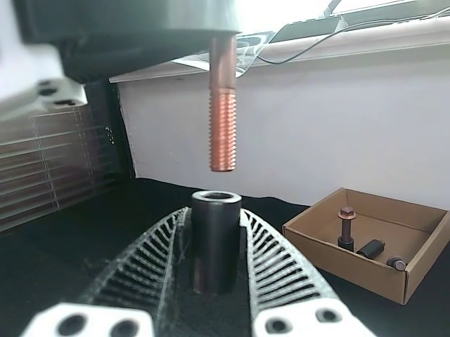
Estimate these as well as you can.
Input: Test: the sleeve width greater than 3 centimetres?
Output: No.
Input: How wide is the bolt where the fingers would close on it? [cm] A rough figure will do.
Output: About 1 centimetre.
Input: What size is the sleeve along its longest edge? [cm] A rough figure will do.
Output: About 4 centimetres.
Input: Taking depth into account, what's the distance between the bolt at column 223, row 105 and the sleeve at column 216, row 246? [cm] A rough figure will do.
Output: About 6 centimetres.
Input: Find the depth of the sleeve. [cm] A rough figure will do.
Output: About 13 centimetres.
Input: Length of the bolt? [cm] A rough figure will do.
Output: About 5 centimetres.
